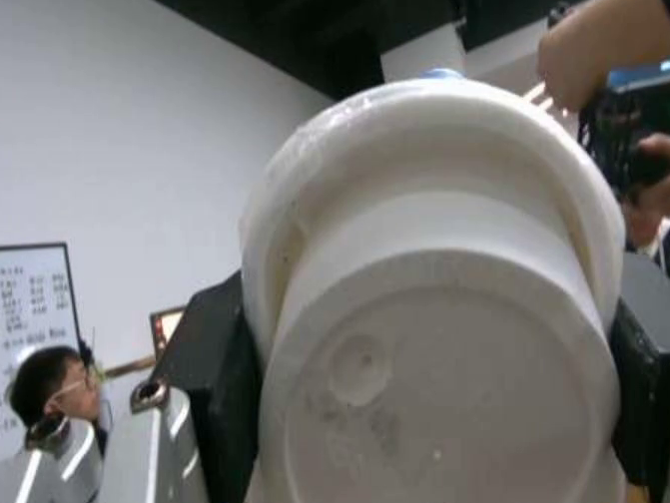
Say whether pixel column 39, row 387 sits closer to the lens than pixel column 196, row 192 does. Yes.
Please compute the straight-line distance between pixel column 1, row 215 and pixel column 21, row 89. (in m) 0.57
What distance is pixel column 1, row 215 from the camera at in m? 2.50
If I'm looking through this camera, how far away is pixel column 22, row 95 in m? 2.71
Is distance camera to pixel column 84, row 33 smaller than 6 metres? Yes.
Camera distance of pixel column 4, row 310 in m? 2.41
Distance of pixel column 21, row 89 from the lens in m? 2.72
